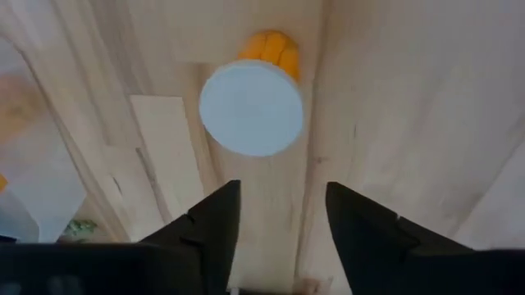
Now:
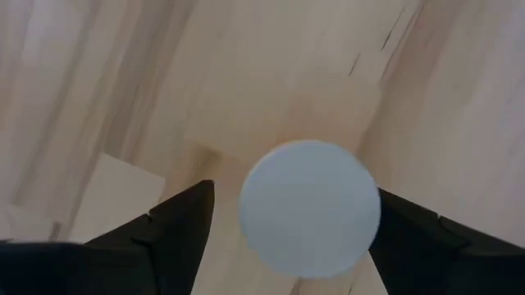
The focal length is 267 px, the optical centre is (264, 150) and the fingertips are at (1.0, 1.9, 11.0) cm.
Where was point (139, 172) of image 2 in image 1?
[162, 99]
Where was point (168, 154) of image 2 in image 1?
[172, 78]
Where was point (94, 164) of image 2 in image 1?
[131, 104]
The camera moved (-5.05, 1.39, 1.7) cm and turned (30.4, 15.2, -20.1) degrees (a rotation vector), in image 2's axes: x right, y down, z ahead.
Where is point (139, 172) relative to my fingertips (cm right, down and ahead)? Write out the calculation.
In image 1: (162, 99)
Lens distortion: small
Without the rotation = (162, 99) rotated by (-30.4, -15.2, 20.1) degrees = (71, 193)
Disparity in x = 71 − 139 = -68 px
Pixels from centre = 71 − 264 = -193 px
Depth = (focal length × move right − pixels from centre × move ahead) ÷ disparity = (267 × (-5.05) − (-193) × 1.7) ÷ (-68) = (-1348.35 − (-328.1)) ÷ (-68) = -1020.25 ÷ (-68) = 15.0 cm
Right of the camera = (x − centre x) × depth ÷ focal length = (139 − 264) × 15.0 ÷ 267 = -7.0 cm
Down from the camera = (y − centre y) × depth ÷ focal length = (172 − 150) × 15.0 ÷ 267 = 1.2 cm
From the fingertips = (right, down, depth) − fingertips = (-7.0, 1.2, 15.0) − (1.0, 1.9, 11.0) = (-8.0, -0.7, 4.0) cm
Between the fingers? no
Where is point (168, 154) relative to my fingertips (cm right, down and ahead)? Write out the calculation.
In image 1: (172, 78)
Lens distortion: small
Without the rotation = (172, 78) rotated by (-30.4, -15.2, 20.1) degrees = (97, 177)
Disparity in x = 97 − 168 = -71 px
Pixels from centre = 97 − 264 = -167 px
Depth = (focal length × move right − pixels from centre × move ahead) ÷ disparity = (267 × (-5.05) − (-167) × 1.7) ÷ (-71) = (-1348.35 − (-283.9)) ÷ (-71) = -1064.45 ÷ (-71) = 15.0 cm
Right of the camera = (x − centre x) × depth ÷ focal length = (168 − 264) × 15.0 ÷ 267 = -5.4 cm
Down from the camera = (y − centre y) × depth ÷ focal length = (154 − 150) × 15.0 ÷ 267 = 0.2 cm
From the fingertips = (right, down, depth) − fingertips = (-5.4, 0.2, 15.0) − (1.0, 1.9, 11.0) = (-6.4, -1.7, 4.0) cm
Between the fingers? no
